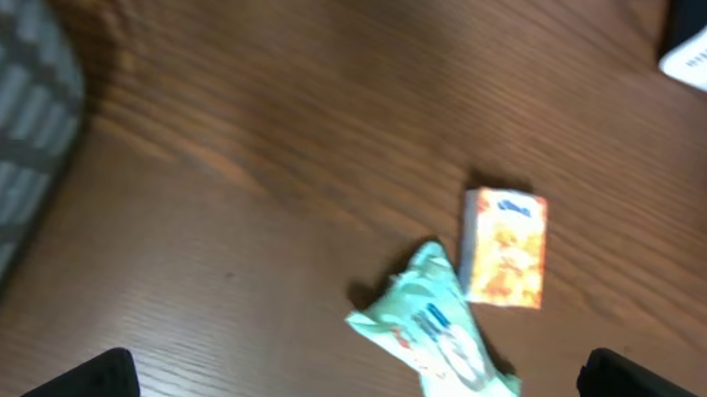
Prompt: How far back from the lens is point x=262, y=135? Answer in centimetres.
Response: about 29.8 centimetres

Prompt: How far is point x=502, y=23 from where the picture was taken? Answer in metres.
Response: about 0.344 metres

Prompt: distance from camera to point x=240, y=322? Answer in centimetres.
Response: about 28.4 centimetres

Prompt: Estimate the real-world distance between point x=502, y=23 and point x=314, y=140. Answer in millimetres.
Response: about 168 millimetres

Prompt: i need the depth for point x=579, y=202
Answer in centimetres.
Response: about 34.5 centimetres

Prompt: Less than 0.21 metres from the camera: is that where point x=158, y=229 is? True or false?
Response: false

